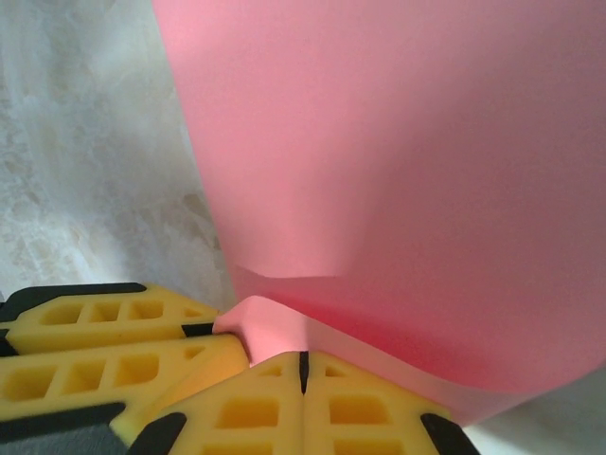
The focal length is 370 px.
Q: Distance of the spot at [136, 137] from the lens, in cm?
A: The distance from the camera to the spot at [136, 137] is 13.6cm.
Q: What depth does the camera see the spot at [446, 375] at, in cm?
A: Along the camera's viewing axis, the spot at [446, 375] is 8.2cm out.
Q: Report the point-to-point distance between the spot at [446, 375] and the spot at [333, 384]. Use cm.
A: The Euclidean distance from the spot at [446, 375] to the spot at [333, 384] measures 2.7cm.
